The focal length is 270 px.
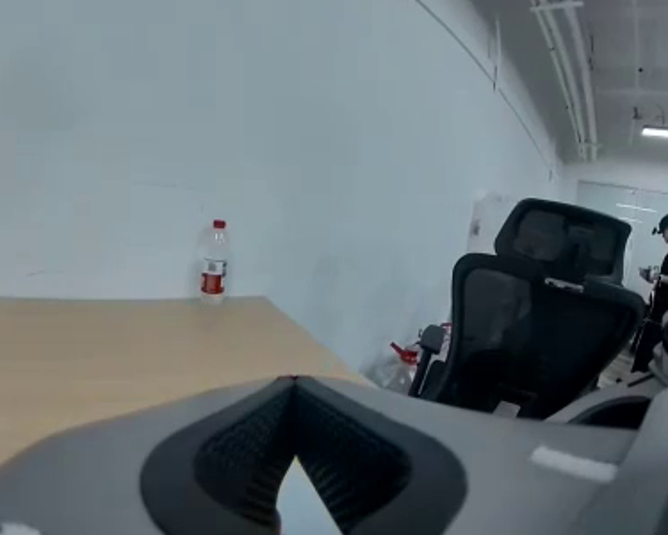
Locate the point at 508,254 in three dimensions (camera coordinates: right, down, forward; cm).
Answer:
(45.0, -2.9, 64.3)

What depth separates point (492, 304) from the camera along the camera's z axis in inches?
26.95

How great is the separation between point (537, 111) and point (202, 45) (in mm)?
3563

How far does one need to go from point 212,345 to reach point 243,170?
18.06 inches

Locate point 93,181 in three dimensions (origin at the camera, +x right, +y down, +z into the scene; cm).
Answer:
(-53.4, -18.9, 44.4)

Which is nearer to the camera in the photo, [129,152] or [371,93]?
[129,152]

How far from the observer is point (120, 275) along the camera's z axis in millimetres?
538

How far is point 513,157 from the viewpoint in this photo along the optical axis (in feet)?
6.776

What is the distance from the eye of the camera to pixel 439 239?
1448 mm

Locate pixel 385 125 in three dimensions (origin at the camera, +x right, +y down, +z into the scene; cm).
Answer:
(21.4, -55.3, 97.6)

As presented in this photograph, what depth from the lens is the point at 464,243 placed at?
169.8 centimetres

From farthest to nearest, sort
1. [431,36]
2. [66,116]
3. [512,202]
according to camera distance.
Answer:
1. [512,202]
2. [431,36]
3. [66,116]

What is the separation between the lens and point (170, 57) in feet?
1.524

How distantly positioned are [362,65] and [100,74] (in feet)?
2.749

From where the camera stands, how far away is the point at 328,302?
1.013 meters

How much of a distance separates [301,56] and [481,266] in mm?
800

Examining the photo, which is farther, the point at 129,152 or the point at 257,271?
the point at 257,271

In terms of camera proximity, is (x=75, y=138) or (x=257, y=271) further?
(x=257, y=271)

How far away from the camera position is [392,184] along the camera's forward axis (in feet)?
3.547

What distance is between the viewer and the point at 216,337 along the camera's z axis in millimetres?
522

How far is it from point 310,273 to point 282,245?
0.521 feet

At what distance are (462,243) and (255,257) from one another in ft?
4.607

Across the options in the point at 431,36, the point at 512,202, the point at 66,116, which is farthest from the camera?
the point at 512,202
